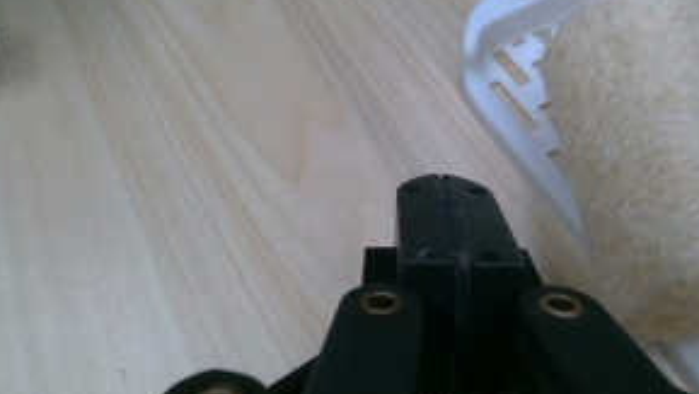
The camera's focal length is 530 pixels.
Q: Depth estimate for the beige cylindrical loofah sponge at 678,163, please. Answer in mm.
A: About 102 millimeters
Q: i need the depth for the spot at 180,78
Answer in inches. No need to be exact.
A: About 8 inches
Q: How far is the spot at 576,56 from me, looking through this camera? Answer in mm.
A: About 127 millimeters
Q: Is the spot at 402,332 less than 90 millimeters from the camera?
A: Yes
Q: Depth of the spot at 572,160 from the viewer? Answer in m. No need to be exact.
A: About 0.13 meters
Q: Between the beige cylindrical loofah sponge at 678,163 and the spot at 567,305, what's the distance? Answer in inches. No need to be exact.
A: About 2 inches
